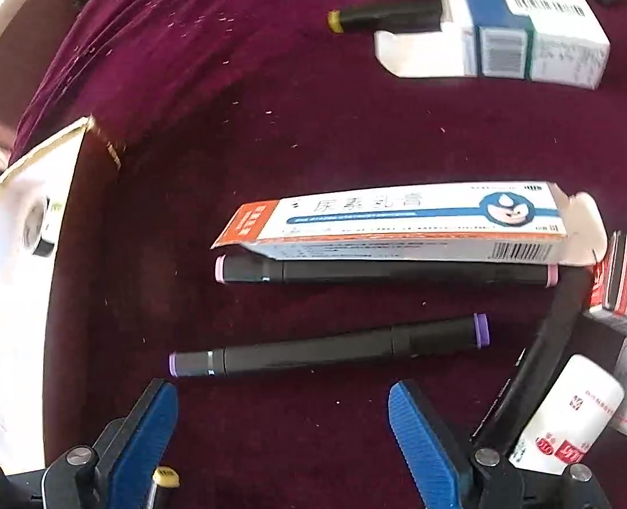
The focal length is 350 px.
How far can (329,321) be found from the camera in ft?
0.454

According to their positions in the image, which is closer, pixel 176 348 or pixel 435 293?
pixel 435 293

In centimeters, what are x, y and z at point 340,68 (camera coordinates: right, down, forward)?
(1.6, -9.6, 16.5)

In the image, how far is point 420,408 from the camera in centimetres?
8.7

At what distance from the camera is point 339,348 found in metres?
0.130

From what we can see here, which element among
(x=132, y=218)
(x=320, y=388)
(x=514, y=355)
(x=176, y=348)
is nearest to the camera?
(x=514, y=355)

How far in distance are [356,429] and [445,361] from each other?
43mm

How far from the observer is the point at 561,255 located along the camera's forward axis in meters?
0.105

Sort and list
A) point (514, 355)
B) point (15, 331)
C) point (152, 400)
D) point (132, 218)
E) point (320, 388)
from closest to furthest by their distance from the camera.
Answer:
point (152, 400)
point (514, 355)
point (320, 388)
point (132, 218)
point (15, 331)

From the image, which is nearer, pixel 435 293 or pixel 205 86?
pixel 435 293

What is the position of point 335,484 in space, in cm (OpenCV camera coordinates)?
(1.1, 9.1, 12.0)

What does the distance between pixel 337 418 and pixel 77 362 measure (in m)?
0.186

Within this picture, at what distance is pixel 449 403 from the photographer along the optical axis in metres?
0.113

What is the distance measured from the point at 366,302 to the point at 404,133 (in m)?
0.074

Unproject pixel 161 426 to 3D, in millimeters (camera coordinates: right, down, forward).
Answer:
(-43, 48, 85)

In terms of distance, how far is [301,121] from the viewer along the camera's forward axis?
0.544 ft

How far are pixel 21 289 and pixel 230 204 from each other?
26.2cm

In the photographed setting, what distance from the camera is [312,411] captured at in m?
0.132

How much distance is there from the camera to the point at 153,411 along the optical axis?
82 millimetres

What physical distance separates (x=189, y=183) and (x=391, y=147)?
110 mm

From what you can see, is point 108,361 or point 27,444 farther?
point 27,444

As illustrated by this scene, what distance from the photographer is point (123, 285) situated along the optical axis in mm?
191

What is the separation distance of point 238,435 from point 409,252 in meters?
0.107
